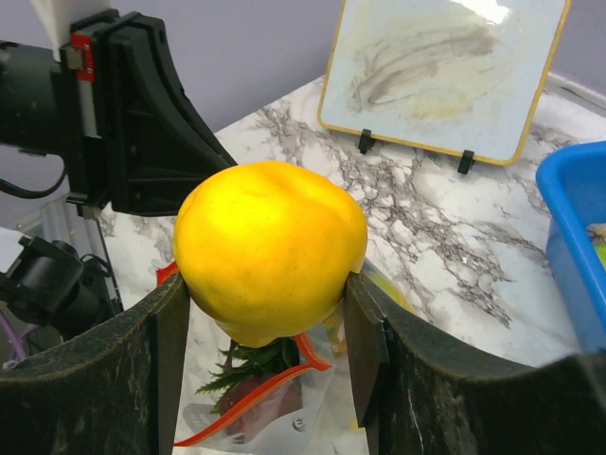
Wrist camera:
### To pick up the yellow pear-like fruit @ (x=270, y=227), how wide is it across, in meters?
0.062 m.

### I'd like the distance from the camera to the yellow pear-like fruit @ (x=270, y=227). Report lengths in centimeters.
12.7 cm.

